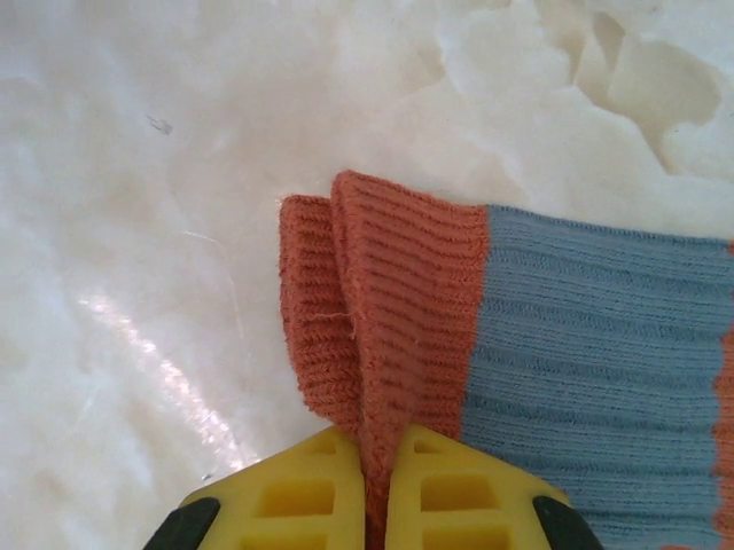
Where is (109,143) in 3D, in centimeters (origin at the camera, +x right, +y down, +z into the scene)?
(-7.0, -3.7, 12.1)

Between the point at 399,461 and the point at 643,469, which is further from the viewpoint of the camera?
the point at 643,469

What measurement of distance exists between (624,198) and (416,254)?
5.9cm

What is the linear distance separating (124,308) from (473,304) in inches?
3.59

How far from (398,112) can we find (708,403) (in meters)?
0.11

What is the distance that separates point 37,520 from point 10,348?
46 mm

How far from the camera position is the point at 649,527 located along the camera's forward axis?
4.40 inches

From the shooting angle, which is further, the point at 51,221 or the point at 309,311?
the point at 51,221

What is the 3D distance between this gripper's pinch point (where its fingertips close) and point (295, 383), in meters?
0.03

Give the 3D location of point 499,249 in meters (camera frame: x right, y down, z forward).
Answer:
(0.033, -0.008, 0.113)

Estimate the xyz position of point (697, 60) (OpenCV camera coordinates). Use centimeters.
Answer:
(8.7, -5.8, 11.7)

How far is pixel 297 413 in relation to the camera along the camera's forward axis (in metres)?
0.12

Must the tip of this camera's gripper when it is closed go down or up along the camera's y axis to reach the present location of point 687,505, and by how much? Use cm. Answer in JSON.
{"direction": "down", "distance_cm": 2.2}

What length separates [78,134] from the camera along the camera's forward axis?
12.1 cm

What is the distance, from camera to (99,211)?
0.395ft

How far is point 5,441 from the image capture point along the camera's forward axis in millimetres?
119

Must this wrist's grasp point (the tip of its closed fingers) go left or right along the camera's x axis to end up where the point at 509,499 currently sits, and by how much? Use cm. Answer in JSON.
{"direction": "right", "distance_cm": 2.0}

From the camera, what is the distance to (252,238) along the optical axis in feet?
0.39

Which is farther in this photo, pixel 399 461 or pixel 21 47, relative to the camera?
pixel 21 47

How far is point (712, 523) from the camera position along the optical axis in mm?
113

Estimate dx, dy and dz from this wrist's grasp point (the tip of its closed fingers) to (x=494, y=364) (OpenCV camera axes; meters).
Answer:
(0.031, -0.014, 0.018)

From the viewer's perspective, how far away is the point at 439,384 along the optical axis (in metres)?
0.11

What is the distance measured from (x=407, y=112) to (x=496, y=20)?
0.113ft

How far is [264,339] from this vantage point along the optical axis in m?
0.12

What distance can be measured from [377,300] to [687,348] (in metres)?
0.08
